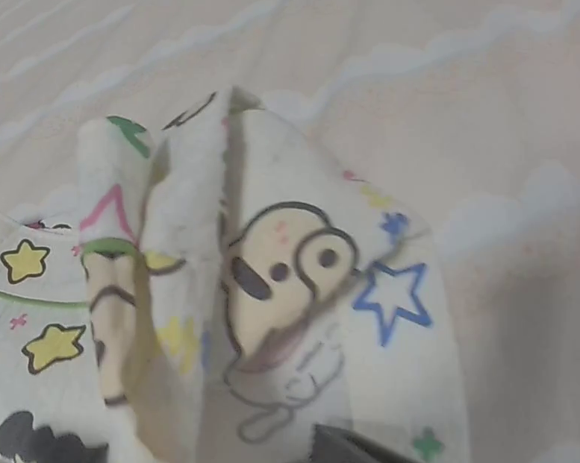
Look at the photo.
Relative to the camera, the point at (397,22) sits at a depth of 17.9 centimetres.
The point at (444,1) appears at a camera distance of 18.2 centimetres.
In the real scene, the point at (413,97) and the point at (333,391) are separated by 11.4 centimetres, point to point.
The distance from the camera to the point at (138,39) is 21.2 centimetres.
